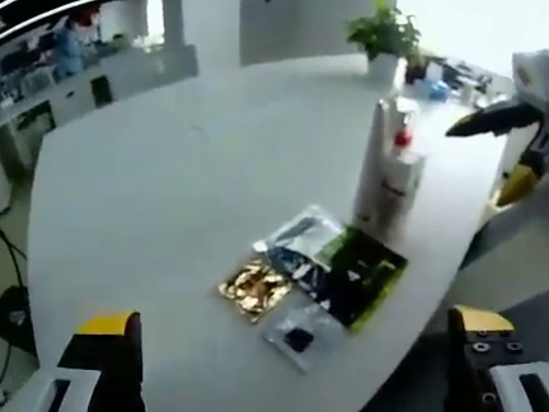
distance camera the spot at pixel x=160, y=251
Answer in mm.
From the lens, the spot at pixel x=160, y=251 is about 327 mm away.
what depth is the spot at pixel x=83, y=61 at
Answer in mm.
Seen from the camera, the spot at pixel x=83, y=61 lies at a depth of 2279 mm.
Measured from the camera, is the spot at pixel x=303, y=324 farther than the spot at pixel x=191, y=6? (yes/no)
no
